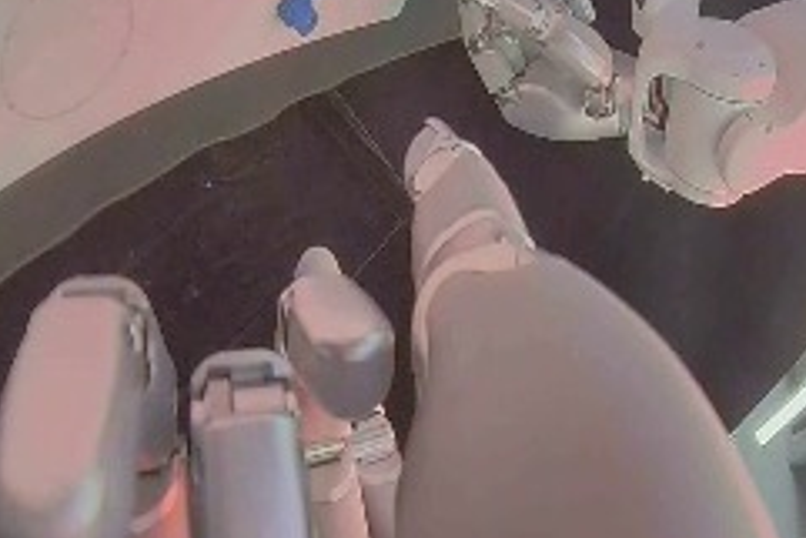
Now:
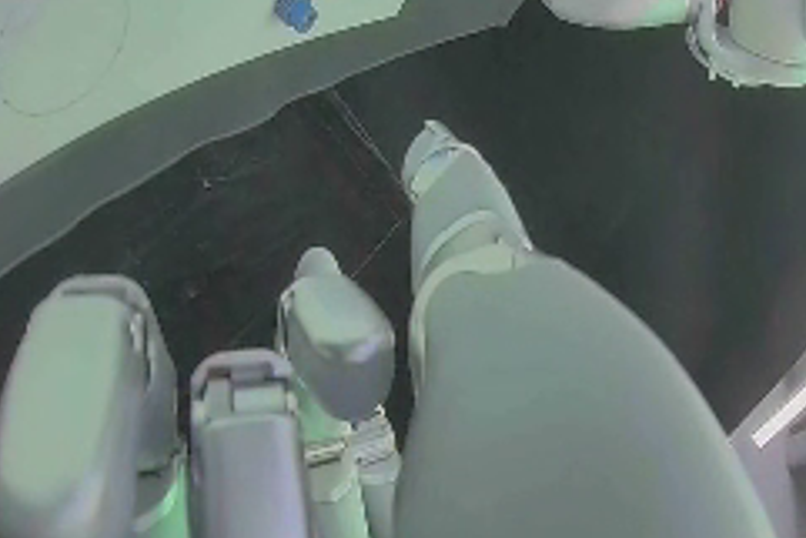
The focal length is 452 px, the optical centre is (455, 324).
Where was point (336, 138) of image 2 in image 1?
[337, 138]
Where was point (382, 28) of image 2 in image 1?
[385, 28]
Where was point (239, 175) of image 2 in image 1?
[241, 175]
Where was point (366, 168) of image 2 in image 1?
[367, 168]
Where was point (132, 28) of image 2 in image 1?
[136, 32]
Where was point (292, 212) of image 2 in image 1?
[294, 212]
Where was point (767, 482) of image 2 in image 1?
[769, 481]
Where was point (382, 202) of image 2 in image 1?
[384, 201]
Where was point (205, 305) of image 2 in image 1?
[207, 306]
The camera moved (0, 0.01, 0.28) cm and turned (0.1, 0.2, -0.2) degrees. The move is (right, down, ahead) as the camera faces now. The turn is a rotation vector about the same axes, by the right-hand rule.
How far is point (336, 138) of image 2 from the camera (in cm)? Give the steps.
In image 1: (337, 138)
Lens distortion: too large to triangulate
Depth by eye ≈ 87.8 cm
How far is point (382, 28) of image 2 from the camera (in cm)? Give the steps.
In image 1: (385, 28)
Lens distortion: too large to triangulate
Depth by eye ≈ 39.9 cm
